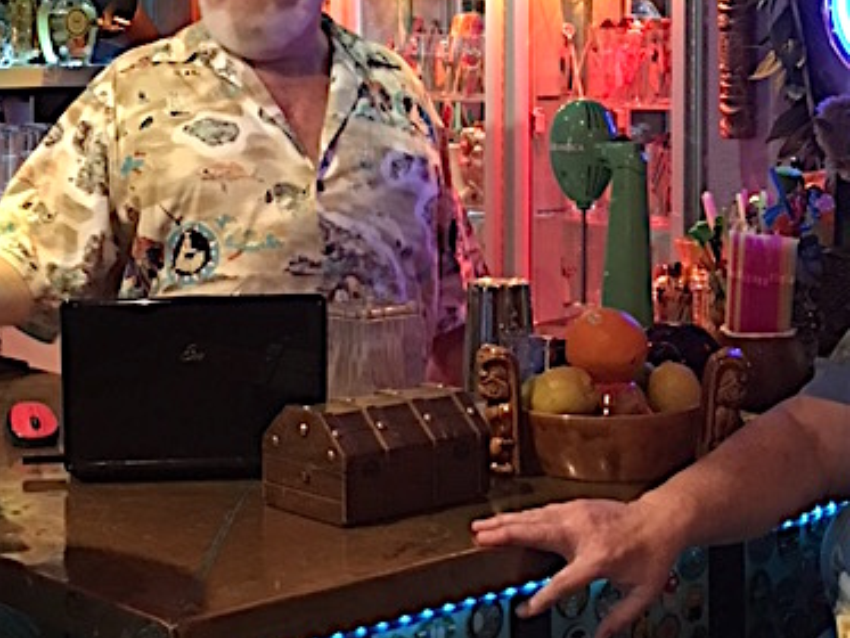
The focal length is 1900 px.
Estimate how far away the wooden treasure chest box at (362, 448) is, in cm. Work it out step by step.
Endpoints: (261, 476), (488, 443)
True size ~ 29.4 cm
Size in the image = sqrt((488 - 261)**2 + (476 - 443)**2) = 229 px
Distance from the camera = focal length * true size / size in the image = 1900 * 29.4 / 229 = 243.9 cm
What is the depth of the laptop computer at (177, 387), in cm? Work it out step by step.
Endpoints: (60, 387), (327, 387)
True size ~ 36.1 cm
Size in the image = 327 - 60 = 267 px
Distance from the camera = focal length * true size / size in the image = 1900 * 36.1 / 267 = 256.9 cm
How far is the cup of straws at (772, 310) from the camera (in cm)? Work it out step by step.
Endpoints: (743, 229), (765, 411)
True size ~ 28.5 cm
Size in the image = sqrt((765 - 743)**2 + (411 - 229)**2) = 183 px
Distance from the camera = focal length * true size / size in the image = 1900 * 28.5 / 183 = 295.9 cm
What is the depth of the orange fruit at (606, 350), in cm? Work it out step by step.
Endpoints: (565, 347), (648, 347)
True size ~ 11.6 cm
Size in the image = 648 - 565 = 83 px
Distance from the camera = focal length * true size / size in the image = 1900 * 11.6 / 83 = 265.5 cm
